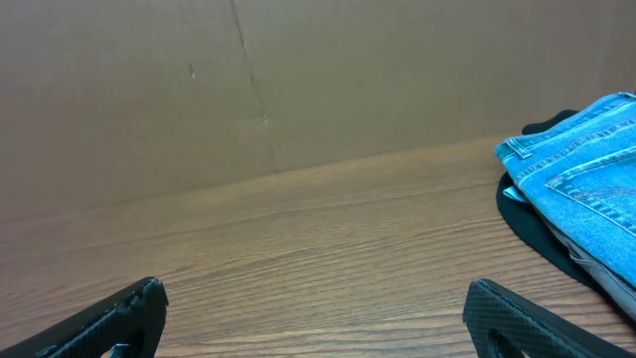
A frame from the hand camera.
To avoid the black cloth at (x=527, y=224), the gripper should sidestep left.
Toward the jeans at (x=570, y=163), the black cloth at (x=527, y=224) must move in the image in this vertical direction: up.
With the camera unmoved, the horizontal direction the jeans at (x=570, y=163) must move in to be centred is left.
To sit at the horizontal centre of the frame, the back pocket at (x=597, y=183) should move left.
